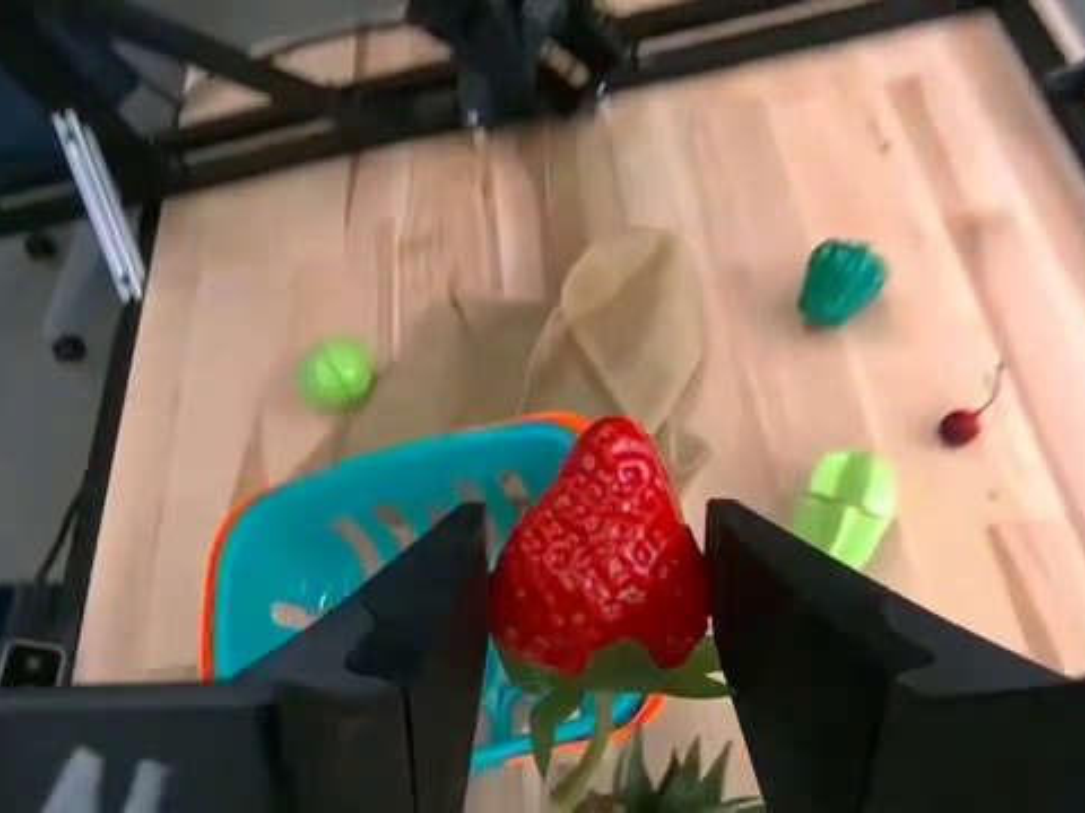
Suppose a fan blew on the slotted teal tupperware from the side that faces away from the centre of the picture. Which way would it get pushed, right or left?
right

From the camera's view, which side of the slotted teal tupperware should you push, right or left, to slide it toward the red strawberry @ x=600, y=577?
left

